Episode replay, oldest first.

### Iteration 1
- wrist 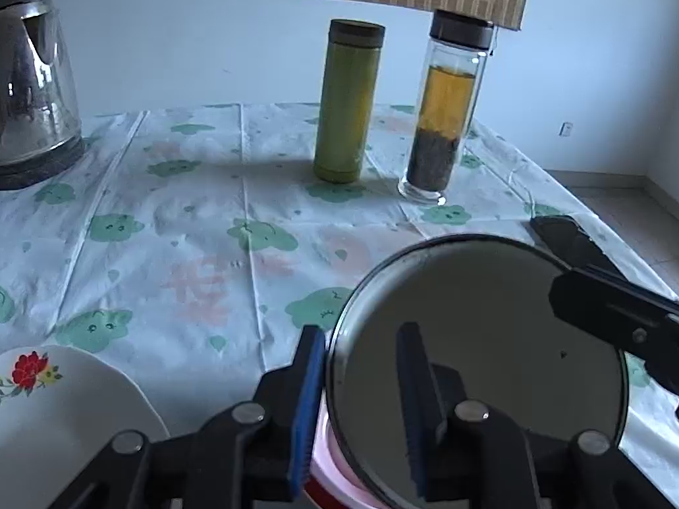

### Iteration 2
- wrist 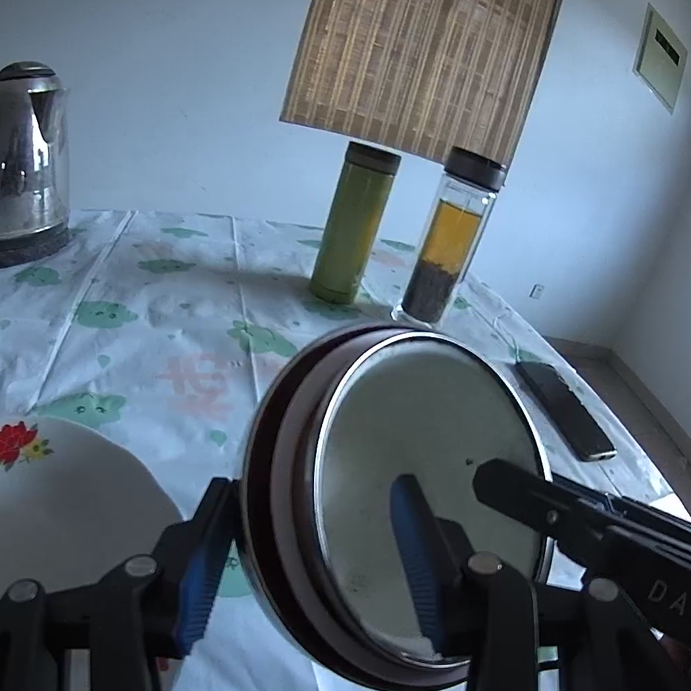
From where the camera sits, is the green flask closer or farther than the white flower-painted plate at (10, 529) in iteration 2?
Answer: farther
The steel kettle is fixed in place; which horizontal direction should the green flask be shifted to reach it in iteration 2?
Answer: left
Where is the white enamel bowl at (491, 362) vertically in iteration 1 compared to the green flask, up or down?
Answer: down
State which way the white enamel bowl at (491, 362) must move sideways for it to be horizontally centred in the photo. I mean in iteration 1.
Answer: left
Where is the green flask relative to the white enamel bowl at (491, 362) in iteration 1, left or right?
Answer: left
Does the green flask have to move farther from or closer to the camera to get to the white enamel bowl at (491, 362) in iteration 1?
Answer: closer
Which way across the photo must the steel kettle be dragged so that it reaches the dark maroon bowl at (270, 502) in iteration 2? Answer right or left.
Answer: right
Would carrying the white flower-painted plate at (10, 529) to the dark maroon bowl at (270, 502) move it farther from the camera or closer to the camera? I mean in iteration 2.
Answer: closer
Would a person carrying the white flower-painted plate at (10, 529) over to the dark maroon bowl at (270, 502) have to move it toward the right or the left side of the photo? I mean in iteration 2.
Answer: right
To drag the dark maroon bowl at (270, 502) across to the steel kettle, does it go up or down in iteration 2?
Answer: up
